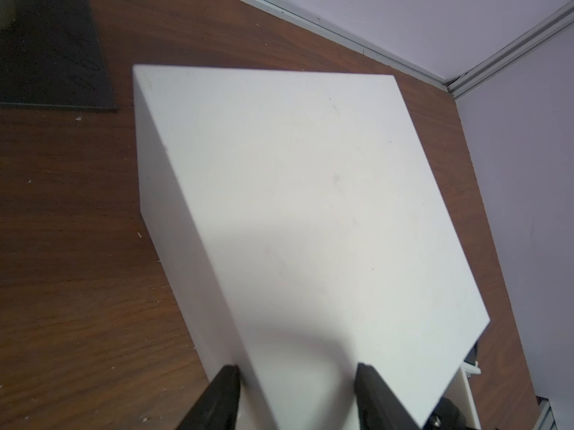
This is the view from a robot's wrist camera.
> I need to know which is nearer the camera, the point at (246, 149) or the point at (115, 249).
Going with the point at (246, 149).
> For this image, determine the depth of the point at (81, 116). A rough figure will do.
The camera is 198 millimetres from the point at (81, 116).
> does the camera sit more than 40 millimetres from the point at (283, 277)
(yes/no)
Yes.
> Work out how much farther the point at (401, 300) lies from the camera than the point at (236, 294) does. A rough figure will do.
About 40 millimetres further away.
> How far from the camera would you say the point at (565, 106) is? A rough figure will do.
It's about 467 millimetres away.
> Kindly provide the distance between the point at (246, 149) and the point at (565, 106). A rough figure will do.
It comes to 696 millimetres.
